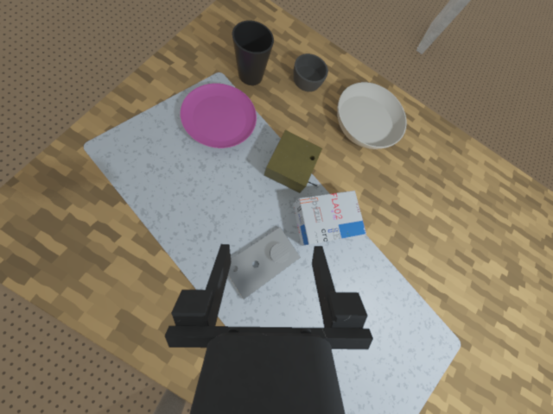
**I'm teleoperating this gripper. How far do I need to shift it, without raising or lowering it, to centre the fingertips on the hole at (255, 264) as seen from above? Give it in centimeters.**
1.3

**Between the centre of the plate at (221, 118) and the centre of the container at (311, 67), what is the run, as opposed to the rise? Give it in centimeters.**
20.7

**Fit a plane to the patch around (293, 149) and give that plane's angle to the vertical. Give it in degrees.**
90

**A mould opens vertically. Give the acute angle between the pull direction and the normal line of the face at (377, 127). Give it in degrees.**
0

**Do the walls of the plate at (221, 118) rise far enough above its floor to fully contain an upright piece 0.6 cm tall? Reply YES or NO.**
YES

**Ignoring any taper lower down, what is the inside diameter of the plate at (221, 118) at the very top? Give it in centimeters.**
12.9

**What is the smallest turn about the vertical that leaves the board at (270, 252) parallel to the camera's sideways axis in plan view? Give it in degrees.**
34

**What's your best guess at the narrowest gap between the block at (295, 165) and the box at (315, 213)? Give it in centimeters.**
1.8

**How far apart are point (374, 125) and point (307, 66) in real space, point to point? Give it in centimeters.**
18.8

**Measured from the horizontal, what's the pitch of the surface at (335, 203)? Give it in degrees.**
0

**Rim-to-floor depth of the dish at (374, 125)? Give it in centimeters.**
2.4

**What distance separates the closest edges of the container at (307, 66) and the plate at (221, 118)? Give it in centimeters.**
10.7

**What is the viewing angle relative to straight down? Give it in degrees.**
17

